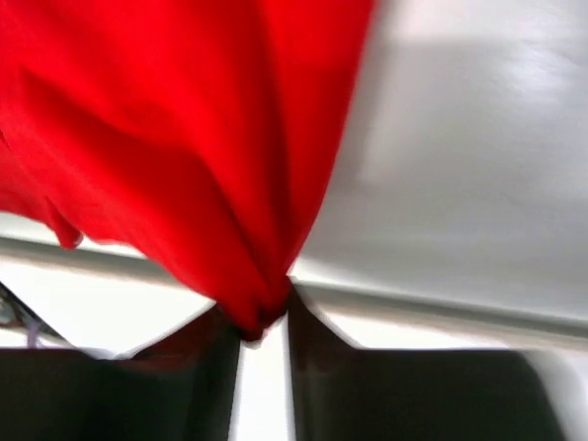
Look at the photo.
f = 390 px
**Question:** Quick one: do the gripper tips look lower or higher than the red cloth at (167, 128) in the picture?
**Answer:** Lower.

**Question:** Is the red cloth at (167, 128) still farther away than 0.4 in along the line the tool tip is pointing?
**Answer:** Yes.

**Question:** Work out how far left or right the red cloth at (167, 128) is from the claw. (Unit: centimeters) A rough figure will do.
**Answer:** Left by 3 cm.

